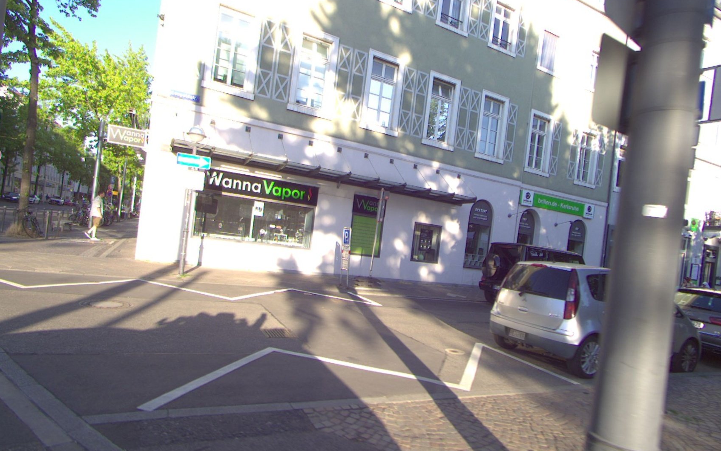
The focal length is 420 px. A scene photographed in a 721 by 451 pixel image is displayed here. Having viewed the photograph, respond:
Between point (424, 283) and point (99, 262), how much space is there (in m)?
10.8

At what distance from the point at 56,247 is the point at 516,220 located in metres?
17.0

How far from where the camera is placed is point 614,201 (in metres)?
21.4

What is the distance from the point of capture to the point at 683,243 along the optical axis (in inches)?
78.1

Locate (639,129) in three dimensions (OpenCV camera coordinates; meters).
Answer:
(1.42, -0.47, 2.15)

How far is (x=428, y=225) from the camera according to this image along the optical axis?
16.3m

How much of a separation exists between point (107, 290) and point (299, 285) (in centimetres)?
494

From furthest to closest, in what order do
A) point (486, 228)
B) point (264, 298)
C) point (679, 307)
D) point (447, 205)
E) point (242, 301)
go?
point (486, 228), point (447, 205), point (264, 298), point (242, 301), point (679, 307)

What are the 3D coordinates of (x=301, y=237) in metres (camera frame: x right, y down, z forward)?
(-2.39, 0.48, 16.99)

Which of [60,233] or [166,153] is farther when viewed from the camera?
[60,233]

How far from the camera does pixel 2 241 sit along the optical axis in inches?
499

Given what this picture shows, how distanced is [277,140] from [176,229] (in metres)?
4.10

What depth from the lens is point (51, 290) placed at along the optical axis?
731 cm

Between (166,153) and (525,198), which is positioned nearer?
(166,153)

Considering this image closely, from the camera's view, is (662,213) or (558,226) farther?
(558,226)

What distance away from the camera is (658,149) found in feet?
6.70

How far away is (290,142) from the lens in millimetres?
13853

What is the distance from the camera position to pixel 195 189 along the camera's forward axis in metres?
10.7

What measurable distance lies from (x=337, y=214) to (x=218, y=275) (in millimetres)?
4757

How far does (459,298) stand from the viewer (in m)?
13.8

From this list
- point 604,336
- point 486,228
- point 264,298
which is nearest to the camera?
point 604,336

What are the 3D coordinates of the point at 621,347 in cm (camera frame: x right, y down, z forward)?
(378, 170, 601)

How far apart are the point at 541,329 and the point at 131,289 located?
7.54 meters
